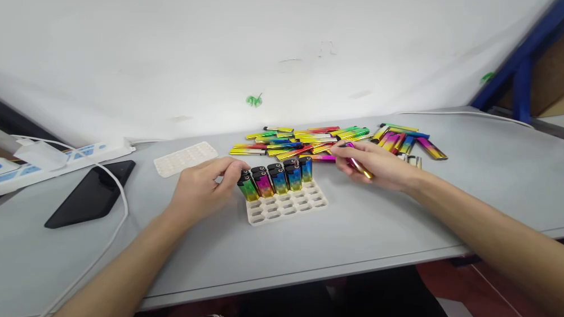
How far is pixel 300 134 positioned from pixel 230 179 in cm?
23.5

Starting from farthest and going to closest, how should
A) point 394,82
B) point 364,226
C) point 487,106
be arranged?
point 487,106 > point 394,82 > point 364,226

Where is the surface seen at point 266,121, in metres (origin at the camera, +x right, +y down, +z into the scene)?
(-0.040, -0.130, 0.463)

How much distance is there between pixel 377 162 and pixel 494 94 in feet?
1.84

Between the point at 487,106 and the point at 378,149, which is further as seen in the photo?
the point at 487,106

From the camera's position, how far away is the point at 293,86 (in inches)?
15.47

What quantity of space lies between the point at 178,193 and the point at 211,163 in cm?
5.8

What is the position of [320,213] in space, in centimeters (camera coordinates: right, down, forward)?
(5.6, 10.3, 26.9)

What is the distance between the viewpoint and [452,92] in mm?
464

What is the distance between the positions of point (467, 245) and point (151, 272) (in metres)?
0.35

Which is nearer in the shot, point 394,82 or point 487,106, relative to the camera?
point 394,82

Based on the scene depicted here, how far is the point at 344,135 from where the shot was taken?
0.40 metres

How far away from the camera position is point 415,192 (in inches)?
9.18

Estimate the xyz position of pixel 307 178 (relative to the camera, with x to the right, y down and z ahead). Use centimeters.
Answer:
(4.4, 4.3, 30.9)

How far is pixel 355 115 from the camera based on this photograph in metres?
0.49

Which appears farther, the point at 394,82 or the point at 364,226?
the point at 394,82

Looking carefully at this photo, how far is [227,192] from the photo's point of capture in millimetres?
226

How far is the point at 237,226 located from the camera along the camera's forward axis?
26.7 cm

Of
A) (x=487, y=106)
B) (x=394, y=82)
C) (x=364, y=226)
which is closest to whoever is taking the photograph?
(x=364, y=226)

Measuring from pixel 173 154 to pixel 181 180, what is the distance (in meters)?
0.23

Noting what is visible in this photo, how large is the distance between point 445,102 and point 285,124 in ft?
1.56

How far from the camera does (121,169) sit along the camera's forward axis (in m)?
0.39

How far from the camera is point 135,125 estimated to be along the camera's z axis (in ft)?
1.50
